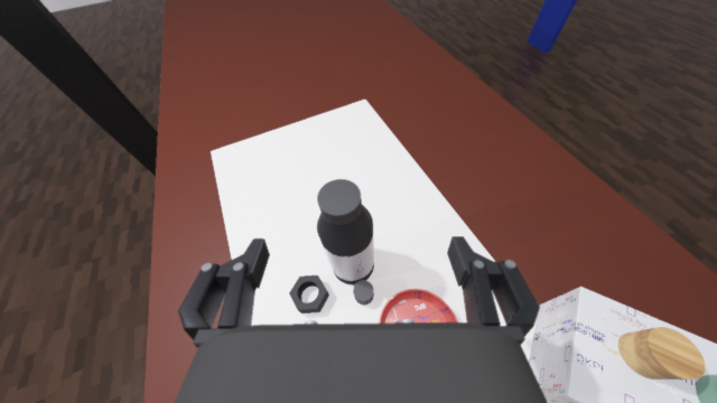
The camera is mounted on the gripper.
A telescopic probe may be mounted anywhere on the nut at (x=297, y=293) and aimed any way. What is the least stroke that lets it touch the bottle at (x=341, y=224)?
1.4 cm
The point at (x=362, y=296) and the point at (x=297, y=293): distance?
6.2 cm
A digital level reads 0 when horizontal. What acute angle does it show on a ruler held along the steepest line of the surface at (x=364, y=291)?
1°
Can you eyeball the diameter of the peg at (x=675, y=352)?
2.7 cm
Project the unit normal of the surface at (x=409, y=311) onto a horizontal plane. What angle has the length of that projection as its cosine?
90°
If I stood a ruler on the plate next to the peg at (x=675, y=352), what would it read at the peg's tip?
2.4 cm
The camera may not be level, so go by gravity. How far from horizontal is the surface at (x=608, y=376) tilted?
0°
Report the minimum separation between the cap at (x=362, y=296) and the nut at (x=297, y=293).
2.5 cm
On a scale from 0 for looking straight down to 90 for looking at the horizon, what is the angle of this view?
34°
